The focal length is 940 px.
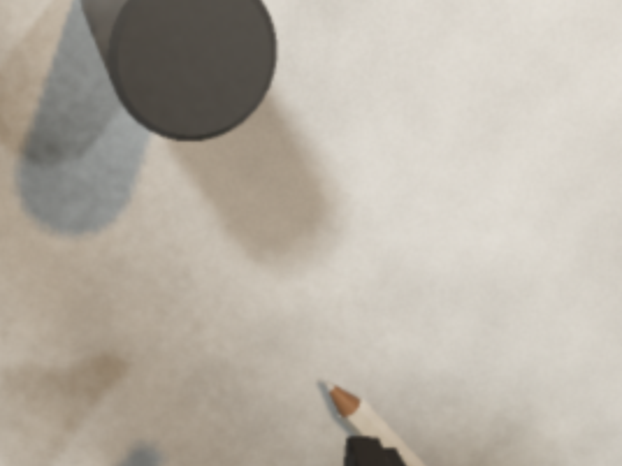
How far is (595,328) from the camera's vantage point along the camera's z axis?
0.281m

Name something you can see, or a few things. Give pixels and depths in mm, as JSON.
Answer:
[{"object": "cylinder", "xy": [177, 35], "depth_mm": 142}, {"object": "pencil", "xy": [370, 423], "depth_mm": 262}]

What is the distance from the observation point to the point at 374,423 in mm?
264

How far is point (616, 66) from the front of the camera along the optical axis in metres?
0.252

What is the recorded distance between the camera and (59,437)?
24.7cm

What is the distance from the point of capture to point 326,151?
9.40 inches

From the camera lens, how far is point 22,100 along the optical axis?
21.4 cm

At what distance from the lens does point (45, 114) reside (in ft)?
0.709

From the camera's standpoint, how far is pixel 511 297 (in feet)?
0.884
